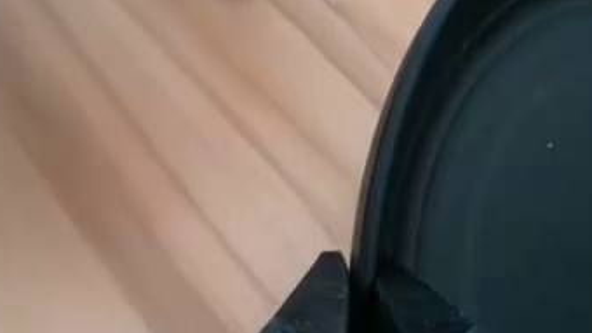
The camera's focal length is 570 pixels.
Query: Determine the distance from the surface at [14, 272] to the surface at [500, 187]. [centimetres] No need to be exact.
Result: That's roughly 22 centimetres.
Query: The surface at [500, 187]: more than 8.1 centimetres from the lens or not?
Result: Yes.
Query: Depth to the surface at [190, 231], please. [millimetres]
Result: Its depth is about 260 millimetres.
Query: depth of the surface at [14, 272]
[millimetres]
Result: I'd say 262 millimetres.
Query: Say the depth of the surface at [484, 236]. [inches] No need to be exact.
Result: About 5 inches.
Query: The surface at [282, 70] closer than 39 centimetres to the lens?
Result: Yes.
